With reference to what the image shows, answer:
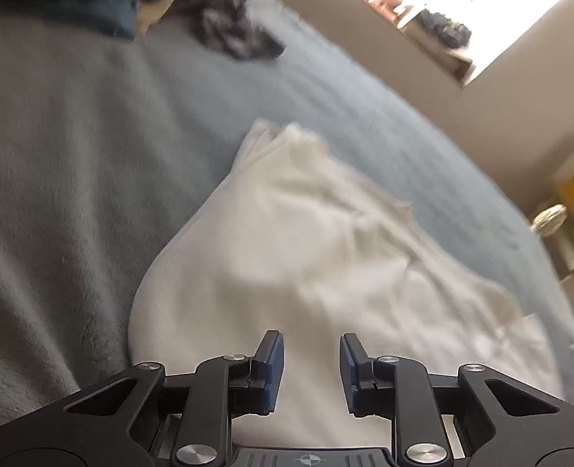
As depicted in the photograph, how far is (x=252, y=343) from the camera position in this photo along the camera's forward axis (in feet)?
0.61

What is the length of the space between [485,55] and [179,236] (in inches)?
71.92

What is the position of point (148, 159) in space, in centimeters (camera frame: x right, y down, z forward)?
(-9.3, -4.9, 24.1)

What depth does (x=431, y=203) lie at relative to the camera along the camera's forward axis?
54.2 centimetres

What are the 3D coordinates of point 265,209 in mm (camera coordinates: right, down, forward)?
(-14, -15, 249)

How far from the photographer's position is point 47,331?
13.8 cm

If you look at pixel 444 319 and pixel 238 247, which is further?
pixel 444 319

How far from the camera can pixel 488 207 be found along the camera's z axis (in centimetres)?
79.1

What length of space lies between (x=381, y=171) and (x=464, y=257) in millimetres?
169

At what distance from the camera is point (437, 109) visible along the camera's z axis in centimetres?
159.6

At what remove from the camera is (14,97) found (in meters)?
0.20

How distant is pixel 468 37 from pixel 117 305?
2.14m

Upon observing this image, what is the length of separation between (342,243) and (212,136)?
0.14 meters

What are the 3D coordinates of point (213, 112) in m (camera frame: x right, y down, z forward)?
(-0.068, -0.109, 0.331)

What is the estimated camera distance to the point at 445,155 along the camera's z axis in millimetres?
841

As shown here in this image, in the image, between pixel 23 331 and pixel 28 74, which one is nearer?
pixel 23 331

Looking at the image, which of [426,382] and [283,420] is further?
[283,420]

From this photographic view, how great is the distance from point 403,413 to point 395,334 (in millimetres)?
199

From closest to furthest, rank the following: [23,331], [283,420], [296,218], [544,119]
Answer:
[23,331]
[283,420]
[296,218]
[544,119]

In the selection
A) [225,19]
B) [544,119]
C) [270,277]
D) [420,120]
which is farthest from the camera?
[544,119]

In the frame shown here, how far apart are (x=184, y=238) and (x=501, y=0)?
229.1 centimetres

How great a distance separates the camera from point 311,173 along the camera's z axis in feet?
1.08

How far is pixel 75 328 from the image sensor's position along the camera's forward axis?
0.483 feet
